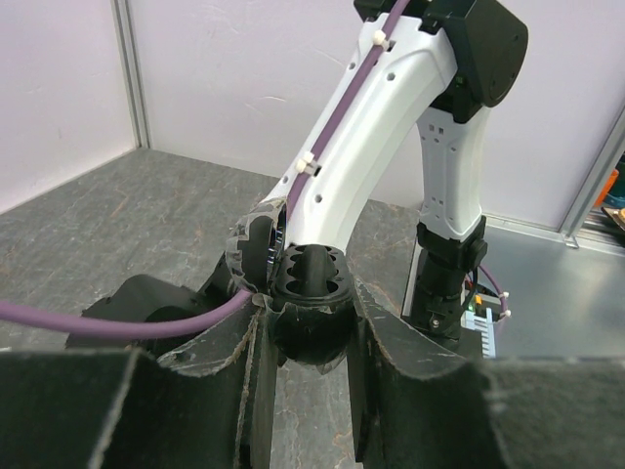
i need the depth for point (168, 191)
about 30.8 inches
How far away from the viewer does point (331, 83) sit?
about 30.9 inches
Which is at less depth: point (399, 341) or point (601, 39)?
point (399, 341)
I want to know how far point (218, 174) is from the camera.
about 34.2 inches
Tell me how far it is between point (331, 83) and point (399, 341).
about 30.6 inches
